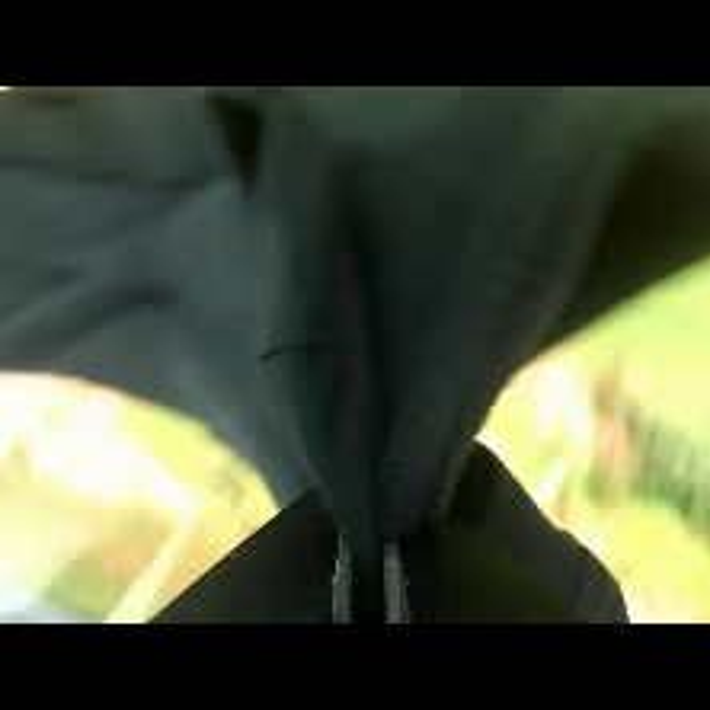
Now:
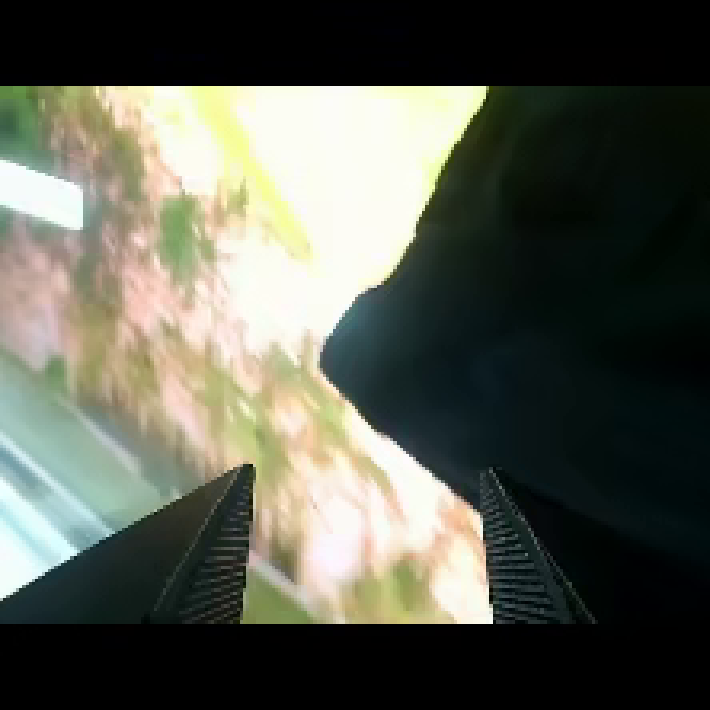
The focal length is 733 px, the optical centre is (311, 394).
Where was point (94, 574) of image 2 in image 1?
on the gripper
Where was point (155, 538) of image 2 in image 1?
on the gripper
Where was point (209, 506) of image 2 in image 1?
on the gripper
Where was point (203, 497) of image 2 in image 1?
on the gripper
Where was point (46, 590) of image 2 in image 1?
on the gripper
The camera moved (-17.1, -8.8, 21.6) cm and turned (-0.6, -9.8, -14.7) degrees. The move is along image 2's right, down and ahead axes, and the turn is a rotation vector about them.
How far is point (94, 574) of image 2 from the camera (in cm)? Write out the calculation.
Same point in image 1: it moves with the camera, so can't triangulate
Depth by eye ≈ 11.6 cm
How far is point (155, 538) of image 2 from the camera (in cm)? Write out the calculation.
Same point in image 1: it moves with the camera, so can't triangulate
Depth by eye ≈ 13.2 cm
